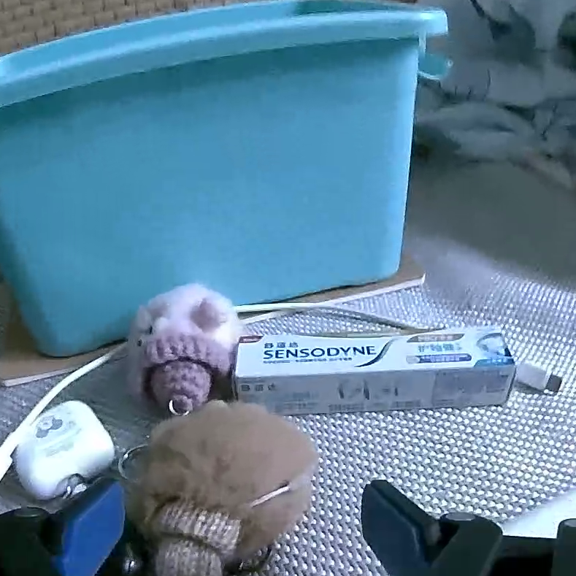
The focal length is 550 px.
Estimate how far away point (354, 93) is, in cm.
22.8
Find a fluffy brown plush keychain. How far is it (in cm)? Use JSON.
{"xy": [218, 485], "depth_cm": 16.7}
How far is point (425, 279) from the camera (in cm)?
31.3
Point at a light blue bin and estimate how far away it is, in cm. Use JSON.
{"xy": [231, 148], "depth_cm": 23.5}
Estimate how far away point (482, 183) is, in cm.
37.9
